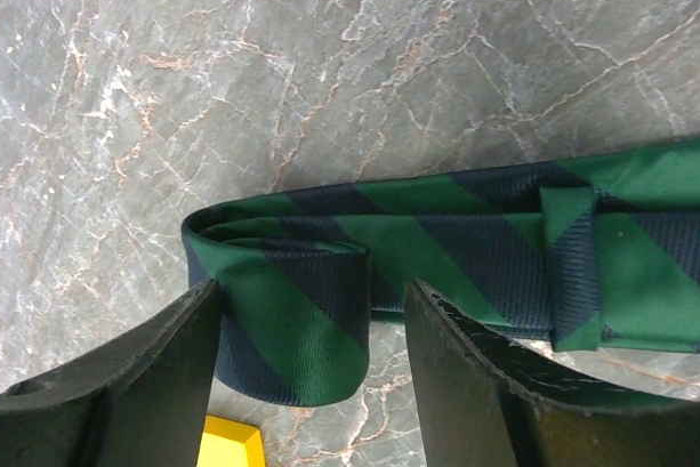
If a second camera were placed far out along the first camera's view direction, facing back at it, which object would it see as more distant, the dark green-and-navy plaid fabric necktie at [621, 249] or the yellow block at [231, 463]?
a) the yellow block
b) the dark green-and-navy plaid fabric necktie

b

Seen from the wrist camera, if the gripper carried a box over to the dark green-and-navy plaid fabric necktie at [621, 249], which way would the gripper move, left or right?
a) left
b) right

b

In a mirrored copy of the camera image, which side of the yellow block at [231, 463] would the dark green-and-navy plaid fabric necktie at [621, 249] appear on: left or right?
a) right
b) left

b

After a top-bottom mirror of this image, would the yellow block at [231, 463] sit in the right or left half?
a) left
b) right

a

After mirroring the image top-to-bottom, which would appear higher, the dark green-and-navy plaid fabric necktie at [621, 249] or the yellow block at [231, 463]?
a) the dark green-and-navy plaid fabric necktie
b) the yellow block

b

